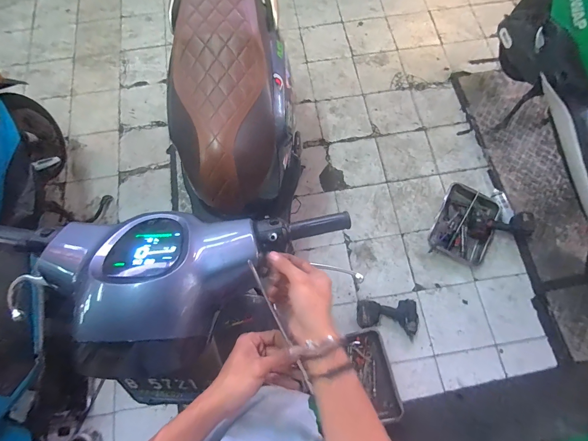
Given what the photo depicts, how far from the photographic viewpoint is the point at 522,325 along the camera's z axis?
1431 millimetres

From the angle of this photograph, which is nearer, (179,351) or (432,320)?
(179,351)

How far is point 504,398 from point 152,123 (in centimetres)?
237.8

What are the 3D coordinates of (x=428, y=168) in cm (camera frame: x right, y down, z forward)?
(76.8, -30.0, 166.7)

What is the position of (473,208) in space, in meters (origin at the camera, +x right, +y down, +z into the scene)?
(0.952, -0.066, 1.543)

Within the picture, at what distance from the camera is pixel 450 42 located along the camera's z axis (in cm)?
195.3

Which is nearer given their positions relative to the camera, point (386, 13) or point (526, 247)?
point (526, 247)

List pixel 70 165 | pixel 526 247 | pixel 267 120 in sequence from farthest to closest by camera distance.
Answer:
pixel 70 165 > pixel 526 247 > pixel 267 120

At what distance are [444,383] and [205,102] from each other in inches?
61.23

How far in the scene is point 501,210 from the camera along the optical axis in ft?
5.031

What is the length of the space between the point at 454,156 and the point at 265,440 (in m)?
1.744

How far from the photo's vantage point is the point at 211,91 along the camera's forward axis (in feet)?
2.929

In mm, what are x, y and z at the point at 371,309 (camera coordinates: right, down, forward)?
(365, 419, 1380)

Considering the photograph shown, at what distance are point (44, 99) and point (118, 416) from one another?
188.5 cm

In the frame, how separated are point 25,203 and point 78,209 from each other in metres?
0.433

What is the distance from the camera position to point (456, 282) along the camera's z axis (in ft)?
4.928

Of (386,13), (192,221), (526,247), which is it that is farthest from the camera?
(386,13)

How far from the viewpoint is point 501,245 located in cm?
151.7

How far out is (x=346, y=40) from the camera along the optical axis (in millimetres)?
1938

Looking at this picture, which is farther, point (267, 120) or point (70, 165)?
point (70, 165)

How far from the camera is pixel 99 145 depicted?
1.792m

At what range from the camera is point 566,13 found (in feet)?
4.053

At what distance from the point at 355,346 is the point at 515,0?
2.524 meters
